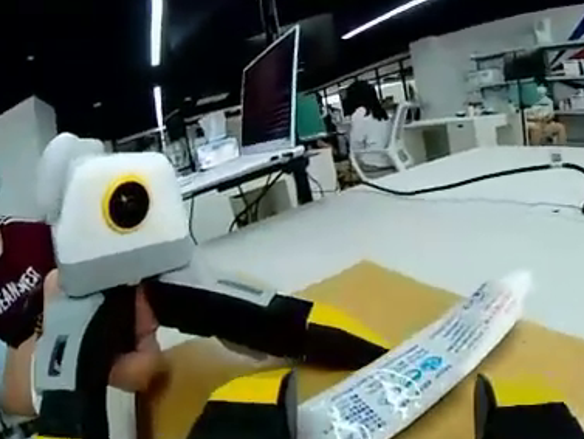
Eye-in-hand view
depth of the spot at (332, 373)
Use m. The spot at (332, 373) sits about 0.156 metres away.
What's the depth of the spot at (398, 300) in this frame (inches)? The depth is 8.0 inches.
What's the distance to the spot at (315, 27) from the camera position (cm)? Its depth is about 186.6 centimetres.
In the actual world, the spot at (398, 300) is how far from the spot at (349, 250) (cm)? Straight line: 19.3 centimetres.
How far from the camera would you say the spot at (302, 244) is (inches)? I'd say 18.3 inches.
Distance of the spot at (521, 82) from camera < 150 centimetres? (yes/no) no
